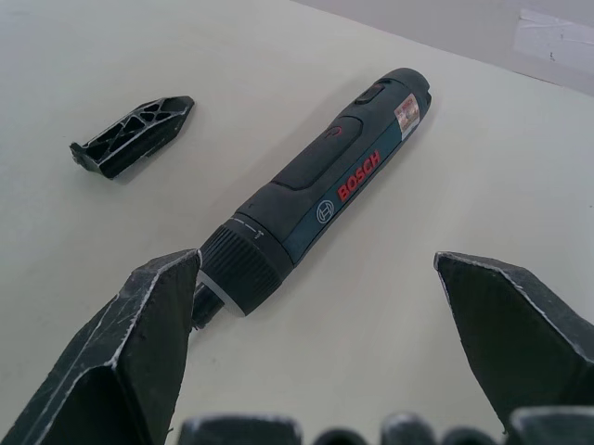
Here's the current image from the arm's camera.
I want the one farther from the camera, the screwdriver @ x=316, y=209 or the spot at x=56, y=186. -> spot at x=56, y=186
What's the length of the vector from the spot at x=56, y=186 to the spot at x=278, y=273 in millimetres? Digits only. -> 132
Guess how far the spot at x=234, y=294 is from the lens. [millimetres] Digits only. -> 148
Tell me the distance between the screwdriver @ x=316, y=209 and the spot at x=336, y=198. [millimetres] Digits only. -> 13
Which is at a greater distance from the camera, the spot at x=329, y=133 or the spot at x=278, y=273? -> spot at x=329, y=133
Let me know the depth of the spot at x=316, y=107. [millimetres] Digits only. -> 230
